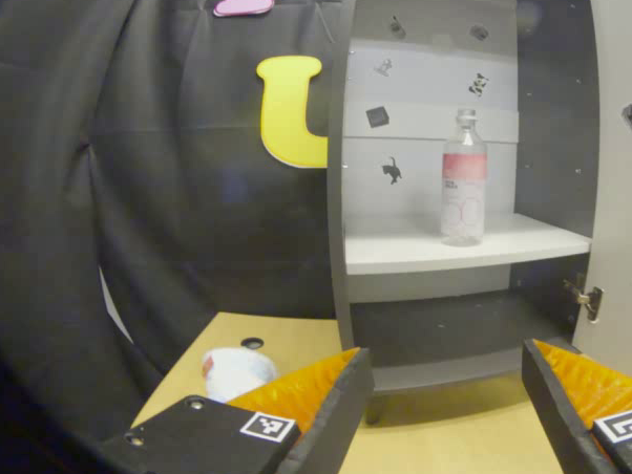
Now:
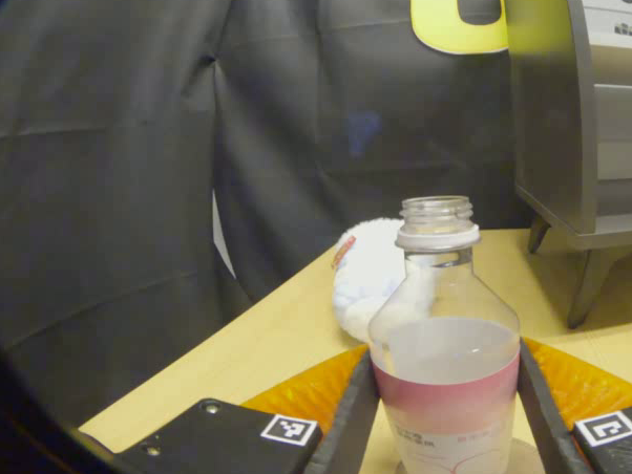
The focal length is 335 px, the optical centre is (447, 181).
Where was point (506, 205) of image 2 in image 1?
hidden
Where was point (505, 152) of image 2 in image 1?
hidden
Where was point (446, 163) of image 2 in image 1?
[289, 265]
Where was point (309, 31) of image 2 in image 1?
[170, 128]
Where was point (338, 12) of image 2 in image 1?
[196, 109]
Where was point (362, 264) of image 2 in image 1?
[220, 392]
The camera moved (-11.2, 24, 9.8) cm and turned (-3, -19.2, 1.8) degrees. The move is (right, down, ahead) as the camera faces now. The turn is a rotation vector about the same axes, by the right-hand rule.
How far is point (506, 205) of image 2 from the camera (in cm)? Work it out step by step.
In image 1: hidden, so can't triangulate
Depth ≈ 73.2 cm
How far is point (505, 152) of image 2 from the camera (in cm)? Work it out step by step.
In image 1: hidden, so can't triangulate
Depth ≈ 71.0 cm
